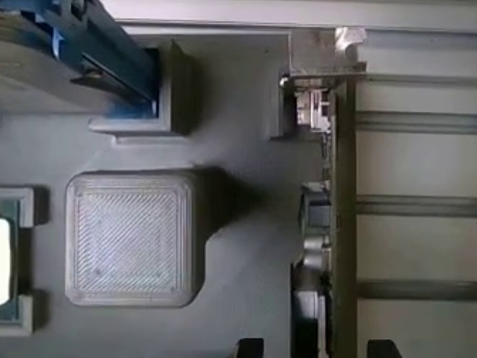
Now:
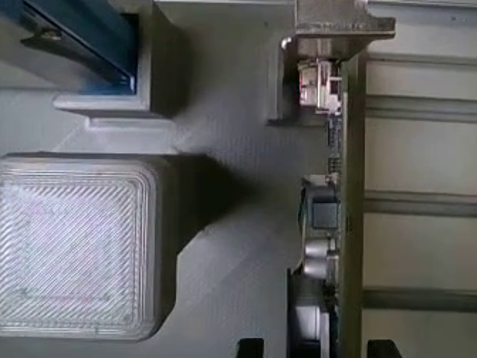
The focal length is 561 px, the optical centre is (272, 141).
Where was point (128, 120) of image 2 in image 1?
[149, 138]
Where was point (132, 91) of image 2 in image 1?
[155, 114]
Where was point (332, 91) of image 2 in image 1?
[323, 114]
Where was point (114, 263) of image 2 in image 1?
[162, 249]
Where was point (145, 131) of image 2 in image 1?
[164, 147]
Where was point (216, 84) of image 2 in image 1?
[225, 105]
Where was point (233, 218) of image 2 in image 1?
[242, 221]
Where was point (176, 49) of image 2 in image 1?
[190, 75]
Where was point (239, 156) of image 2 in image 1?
[246, 167]
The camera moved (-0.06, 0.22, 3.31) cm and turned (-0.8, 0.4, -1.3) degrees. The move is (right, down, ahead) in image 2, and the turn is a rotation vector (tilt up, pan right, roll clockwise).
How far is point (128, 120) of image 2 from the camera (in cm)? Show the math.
Same point in image 1: (149, 138)
Lens distortion: small
With the camera's turn undone = (149, 138) rotated by (0.8, -0.4, 1.3) degrees = (145, 127)
Disparity in x = 145 − 128 = 17 px
Pixels from centre = 145 − 272 = -127 px
Depth = (focal length × move right − pixels from centre × move ahead) / disparity = (561 × (-0.06) − (-127) × 3.31) / 17 = (-33.66 − (-420.37)) / 17 = 386.71 / 17 = 22.7 cm
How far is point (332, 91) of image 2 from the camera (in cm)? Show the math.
Same point in image 1: (323, 114)
Lens distortion: small
With the camera's turn undone = (323, 114) rotated by (0.8, -0.4, 1.3) degrees = (320, 107)
Disparity in y = 107 − 91 = 16 px
Pixels from centre = 107 − 141 = -34 px
Depth = (focal length × move down − pixels from centre × move ahead) / disparity = (561 × 0.22 − (-34) × 3.31) / 16 = (123.42 − (-112.54)) / 16 = 235.96 / 16 = 14.7 cm
